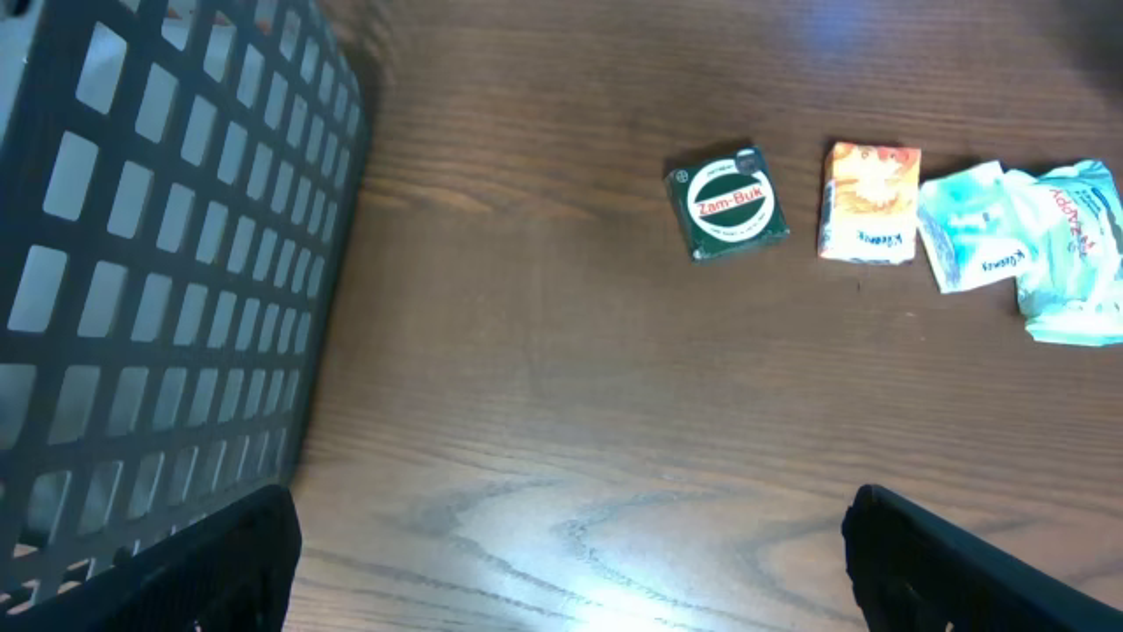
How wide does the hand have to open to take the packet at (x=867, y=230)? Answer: The true width of the packet at (x=867, y=230) is 5.8 centimeters.
